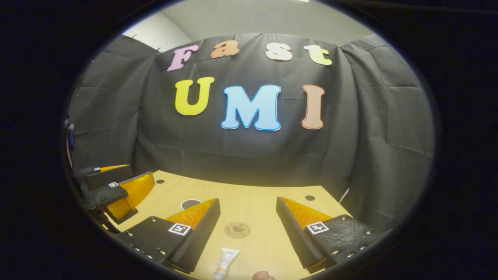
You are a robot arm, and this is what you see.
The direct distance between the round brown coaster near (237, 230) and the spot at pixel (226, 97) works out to 763 mm.
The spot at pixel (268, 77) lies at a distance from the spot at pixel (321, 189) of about 819 mm.
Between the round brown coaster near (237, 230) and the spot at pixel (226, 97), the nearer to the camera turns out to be the round brown coaster near (237, 230).
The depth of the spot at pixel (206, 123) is 746 mm.
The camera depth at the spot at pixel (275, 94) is 654 mm.
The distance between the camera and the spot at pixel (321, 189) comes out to 588 mm.
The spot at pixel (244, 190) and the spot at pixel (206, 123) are 512 mm apart.
